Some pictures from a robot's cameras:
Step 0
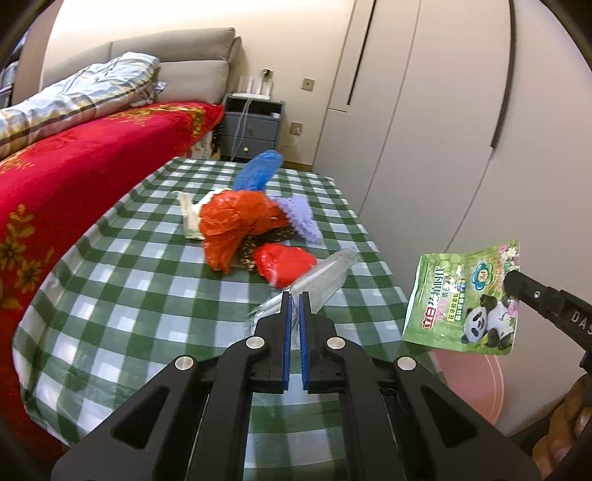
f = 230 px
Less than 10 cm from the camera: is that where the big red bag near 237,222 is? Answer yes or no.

No.

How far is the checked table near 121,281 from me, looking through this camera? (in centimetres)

The checked table near 121,281 has a depth from the camera of 21 cm.

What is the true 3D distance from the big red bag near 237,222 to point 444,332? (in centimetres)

Measured point to point, the big red bag near 237,222 and point 444,332 are 24 cm apart.

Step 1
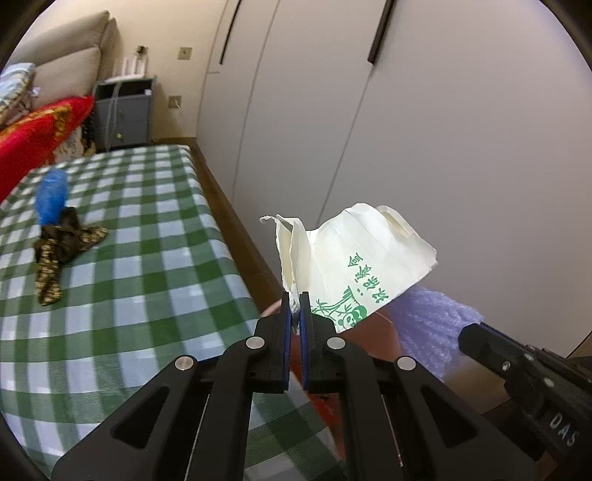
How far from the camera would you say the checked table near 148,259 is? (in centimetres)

Measured from the camera, the checked table near 148,259 is 21 cm away.

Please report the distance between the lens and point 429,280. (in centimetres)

Point 429,280 has a depth from the camera of 25 cm.

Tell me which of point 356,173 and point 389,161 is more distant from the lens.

Of point 356,173 and point 389,161, the one sitting further away is point 356,173.

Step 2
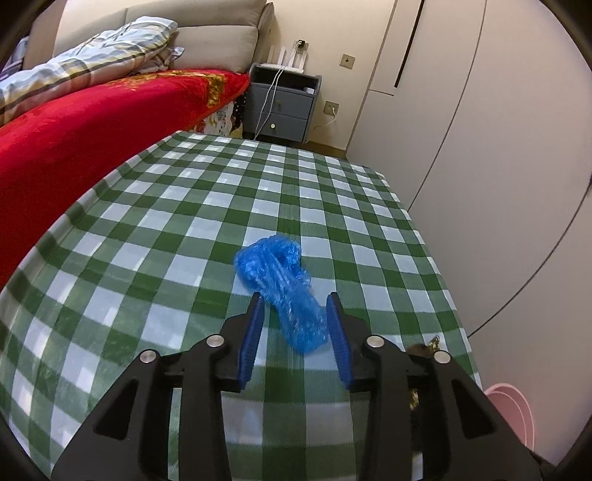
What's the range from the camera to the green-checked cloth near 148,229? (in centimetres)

The scene depth at the green-checked cloth near 148,229 is 20 cm.

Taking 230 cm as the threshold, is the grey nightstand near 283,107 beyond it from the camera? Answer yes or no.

No.

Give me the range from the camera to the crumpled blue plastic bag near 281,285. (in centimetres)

The crumpled blue plastic bag near 281,285 sits 17 cm from the camera.

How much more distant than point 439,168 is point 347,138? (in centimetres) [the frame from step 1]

Relative to point 439,168, point 347,138 is further back by 11 cm.

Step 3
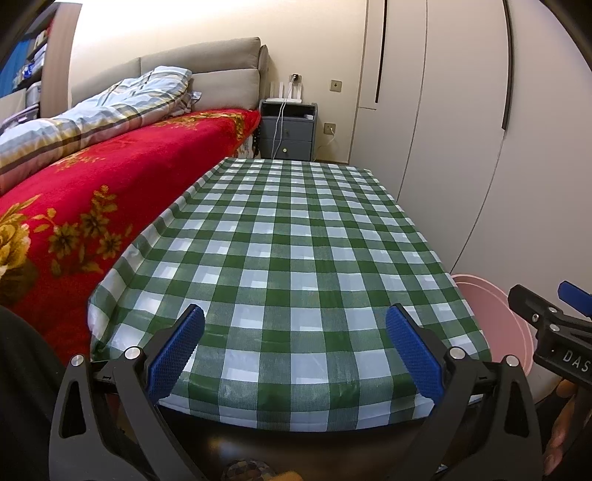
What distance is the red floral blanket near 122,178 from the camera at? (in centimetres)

From where the picture was taken, the red floral blanket near 122,178 is about 25 cm away.

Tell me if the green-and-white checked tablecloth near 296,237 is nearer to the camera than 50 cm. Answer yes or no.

Yes.

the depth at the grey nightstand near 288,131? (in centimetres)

The grey nightstand near 288,131 sits 123 cm from the camera.

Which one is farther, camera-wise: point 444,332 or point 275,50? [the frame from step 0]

Of point 444,332 and point 275,50, the one with the larger depth is point 275,50.

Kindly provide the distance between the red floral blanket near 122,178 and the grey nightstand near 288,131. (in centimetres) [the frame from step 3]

The segment joining the red floral blanket near 122,178 and the grey nightstand near 288,131 has a length of 114 cm.

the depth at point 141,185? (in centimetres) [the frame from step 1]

Measured from the camera, point 141,185 is 32 cm away.

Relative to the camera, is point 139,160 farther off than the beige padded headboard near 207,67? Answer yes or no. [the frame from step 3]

No.

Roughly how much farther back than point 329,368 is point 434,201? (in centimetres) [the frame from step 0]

The additional distance from the camera to point 434,201, beyond point 329,368, is 41 cm.

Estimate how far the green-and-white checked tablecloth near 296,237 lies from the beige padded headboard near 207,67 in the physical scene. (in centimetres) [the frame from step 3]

The direct distance between the beige padded headboard near 207,67 and the green-and-white checked tablecloth near 296,237 works out to 138 cm.

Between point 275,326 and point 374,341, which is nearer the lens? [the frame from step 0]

Looking at point 374,341 and point 275,326, the camera sits closer to point 275,326.

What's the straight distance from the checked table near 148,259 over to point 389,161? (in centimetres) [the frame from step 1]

Straight-line distance, the checked table near 148,259 to point 389,161: 32 cm.

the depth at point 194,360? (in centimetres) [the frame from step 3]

Point 194,360 appears at a camera distance of 17 cm.

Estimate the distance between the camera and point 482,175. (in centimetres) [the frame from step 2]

The scene depth at point 482,175 is 37 cm.

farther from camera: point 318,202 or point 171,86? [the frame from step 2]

From the camera's viewpoint, the farther of point 318,202 and point 171,86 is point 171,86.

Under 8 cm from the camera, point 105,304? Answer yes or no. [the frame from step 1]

No.

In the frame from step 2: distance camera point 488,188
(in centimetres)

The range from the camera to point 488,188 is 35 cm.

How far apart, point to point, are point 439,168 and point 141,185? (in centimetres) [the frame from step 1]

distance from point 439,168 to point 141,185 is roughly 45 cm

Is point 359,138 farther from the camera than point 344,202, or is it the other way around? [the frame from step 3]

Between point 359,138 and point 344,202, the greater distance from the camera belongs to point 359,138.

